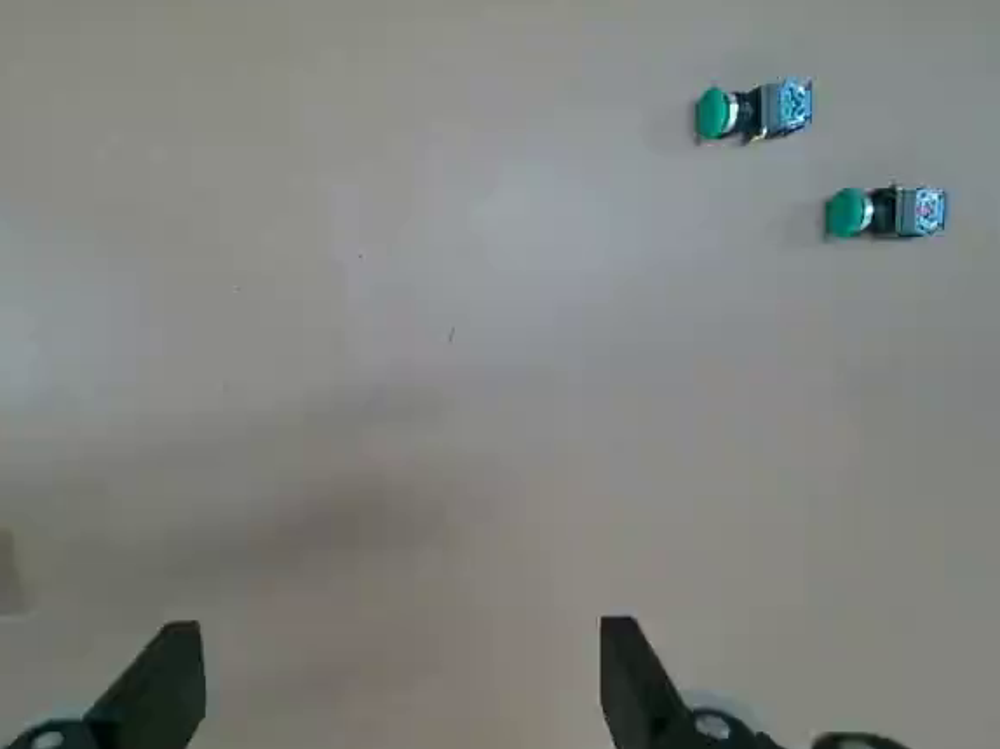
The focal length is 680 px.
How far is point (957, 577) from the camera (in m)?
0.58
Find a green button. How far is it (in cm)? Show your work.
Pixel: (851, 208)
Opposite edges: (848, 188), (848, 236)
Size in the image = 236 - 188 = 48 px
Real size ~ 3.7 cm
Depth = focal length * real size / size in the image = 680 * 3.7 / 48 = 52.4 cm
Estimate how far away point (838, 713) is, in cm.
59.7
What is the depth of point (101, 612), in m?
0.59
